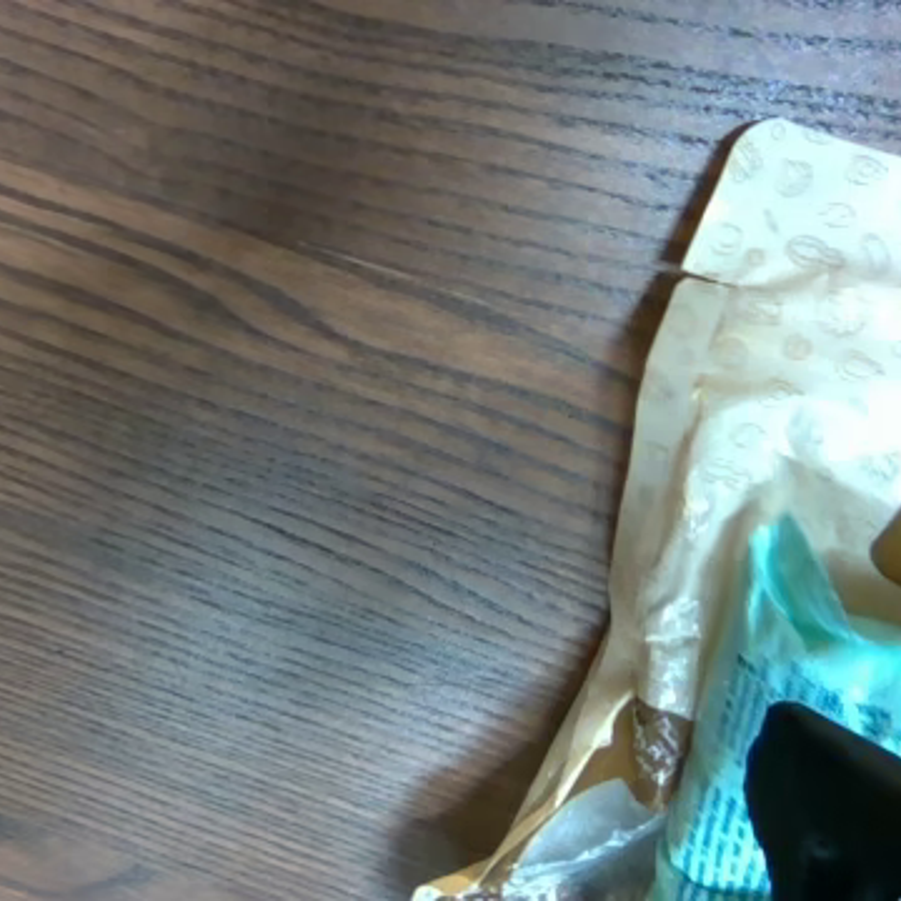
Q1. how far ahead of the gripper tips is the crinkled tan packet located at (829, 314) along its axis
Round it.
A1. Close to 6 cm.

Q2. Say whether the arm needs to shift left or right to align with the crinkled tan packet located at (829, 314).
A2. That's right.

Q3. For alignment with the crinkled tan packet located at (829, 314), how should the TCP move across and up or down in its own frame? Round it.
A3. Move 8 cm to the right and 3 cm up.

